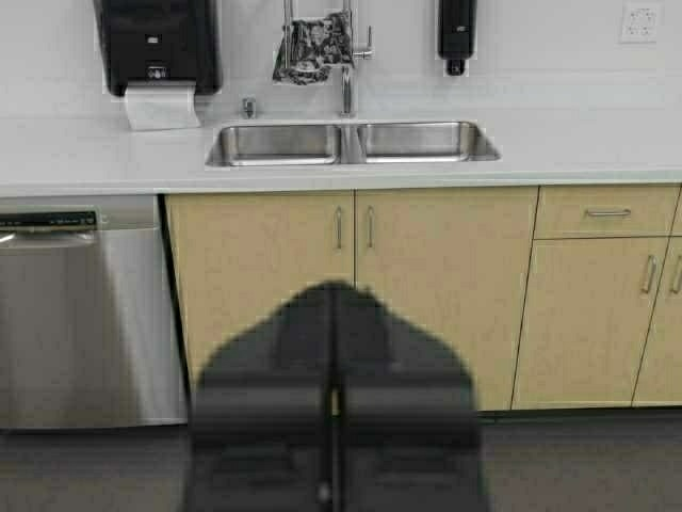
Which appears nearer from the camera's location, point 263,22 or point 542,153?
point 542,153

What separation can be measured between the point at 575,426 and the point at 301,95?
120.4cm

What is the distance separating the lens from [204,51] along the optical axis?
1.810 m

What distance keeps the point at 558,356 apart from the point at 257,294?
0.786m

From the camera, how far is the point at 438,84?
2.008 metres

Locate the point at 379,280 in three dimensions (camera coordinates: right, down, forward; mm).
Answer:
(88, 9, 1710)

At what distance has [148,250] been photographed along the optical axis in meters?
1.650

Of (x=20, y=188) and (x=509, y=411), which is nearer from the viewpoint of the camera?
(x=20, y=188)

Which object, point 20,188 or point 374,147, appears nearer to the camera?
point 20,188

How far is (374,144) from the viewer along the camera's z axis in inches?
77.44

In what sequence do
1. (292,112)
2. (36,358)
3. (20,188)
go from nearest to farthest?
1. (20,188)
2. (36,358)
3. (292,112)

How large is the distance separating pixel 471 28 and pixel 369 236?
65.8cm

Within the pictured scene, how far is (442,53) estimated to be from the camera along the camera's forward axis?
1.896 meters

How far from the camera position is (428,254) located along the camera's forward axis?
1678 millimetres

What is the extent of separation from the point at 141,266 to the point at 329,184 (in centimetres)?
49.2

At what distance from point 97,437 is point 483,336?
1.073 m

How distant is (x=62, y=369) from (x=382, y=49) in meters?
1.204

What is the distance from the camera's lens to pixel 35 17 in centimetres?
190.6

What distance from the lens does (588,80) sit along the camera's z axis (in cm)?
202.2

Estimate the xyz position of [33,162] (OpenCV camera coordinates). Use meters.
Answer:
(-0.738, -0.271, 1.682)

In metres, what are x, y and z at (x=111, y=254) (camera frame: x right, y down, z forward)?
(-0.542, -0.051, 1.649)

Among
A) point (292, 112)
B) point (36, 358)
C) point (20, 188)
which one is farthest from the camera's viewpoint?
point (292, 112)

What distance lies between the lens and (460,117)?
197.0 cm
